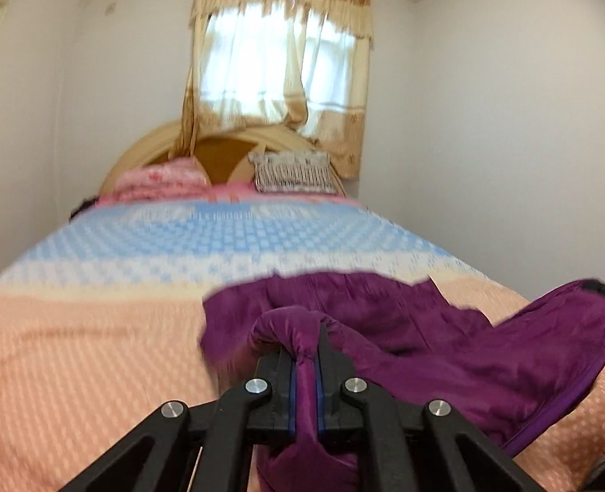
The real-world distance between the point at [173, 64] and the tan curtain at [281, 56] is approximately 0.79 meters.
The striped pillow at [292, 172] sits 1.80 meters from the camera.
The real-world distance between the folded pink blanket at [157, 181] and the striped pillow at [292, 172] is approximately 0.88 meters.
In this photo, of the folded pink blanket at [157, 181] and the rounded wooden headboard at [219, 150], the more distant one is the rounded wooden headboard.
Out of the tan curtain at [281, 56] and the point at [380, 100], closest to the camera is the tan curtain at [281, 56].
